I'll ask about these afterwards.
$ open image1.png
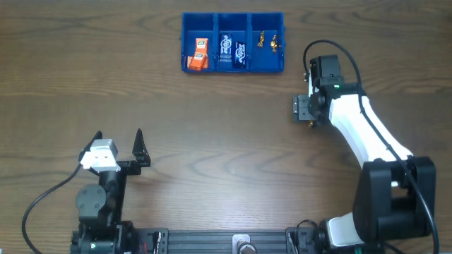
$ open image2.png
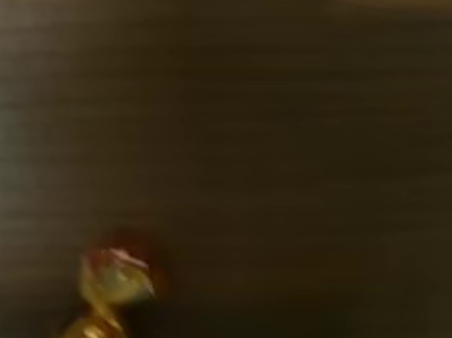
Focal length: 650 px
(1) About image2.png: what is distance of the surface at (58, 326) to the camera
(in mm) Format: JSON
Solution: {"estimate_mm": 144}
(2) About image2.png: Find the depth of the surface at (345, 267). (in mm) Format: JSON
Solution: {"estimate_mm": 166}
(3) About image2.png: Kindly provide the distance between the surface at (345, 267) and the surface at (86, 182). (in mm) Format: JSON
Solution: {"estimate_mm": 66}
